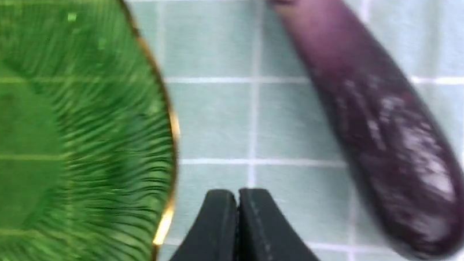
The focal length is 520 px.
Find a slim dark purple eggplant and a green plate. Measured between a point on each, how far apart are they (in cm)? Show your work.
Slim dark purple eggplant: at (408, 174), depth ≈ 20.4 cm
Green plate: at (7, 131), depth ≈ 26.7 cm
Difference in the image plane ≈ 18.1 cm
Depth difference = 26.7 - 20.4 = 6.3 cm
Straight-line distance = √(difference in the image plane² + depth difference²) = √(18.1² + 6.3²) = 19.2 cm
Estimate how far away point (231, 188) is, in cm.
24.8
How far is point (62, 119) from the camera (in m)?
0.261
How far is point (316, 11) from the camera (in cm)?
21.7
